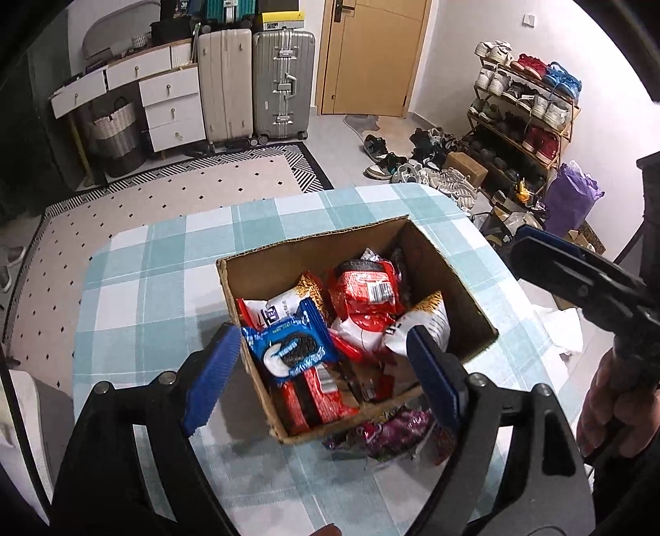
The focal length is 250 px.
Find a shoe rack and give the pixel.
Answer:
(528, 107)

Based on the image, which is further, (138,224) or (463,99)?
(463,99)

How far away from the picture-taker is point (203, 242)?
1.122ft

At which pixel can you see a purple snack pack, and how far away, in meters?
[388,433], 0.169 meters

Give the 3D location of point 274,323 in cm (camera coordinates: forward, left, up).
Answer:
(20.8, 4.1, -5.3)

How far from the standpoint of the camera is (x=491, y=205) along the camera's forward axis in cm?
127.7

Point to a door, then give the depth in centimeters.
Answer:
(371, 54), 154.7 centimeters

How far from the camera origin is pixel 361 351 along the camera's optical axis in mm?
217

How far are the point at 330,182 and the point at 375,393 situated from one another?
111.5 centimetres

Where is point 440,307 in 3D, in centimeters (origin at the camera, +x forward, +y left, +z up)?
(21.3, -10.8, -4.3)

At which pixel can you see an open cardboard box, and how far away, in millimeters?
(289, 264), 233 millimeters

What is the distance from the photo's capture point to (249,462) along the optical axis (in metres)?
0.178

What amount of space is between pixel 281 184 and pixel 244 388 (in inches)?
41.94

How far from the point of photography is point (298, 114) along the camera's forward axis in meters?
1.355

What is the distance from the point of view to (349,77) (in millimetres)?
1680

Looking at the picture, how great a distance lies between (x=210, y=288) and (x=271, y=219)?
14.3cm

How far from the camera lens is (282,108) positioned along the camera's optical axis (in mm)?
1279

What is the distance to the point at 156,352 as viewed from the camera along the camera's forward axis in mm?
234

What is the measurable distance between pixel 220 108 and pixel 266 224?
1.222m

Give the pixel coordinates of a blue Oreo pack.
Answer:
[289,346]

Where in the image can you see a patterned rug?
(165, 190)

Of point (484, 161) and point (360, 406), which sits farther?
point (484, 161)

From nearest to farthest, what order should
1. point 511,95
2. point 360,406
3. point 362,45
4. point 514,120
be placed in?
1. point 360,406
2. point 511,95
3. point 514,120
4. point 362,45
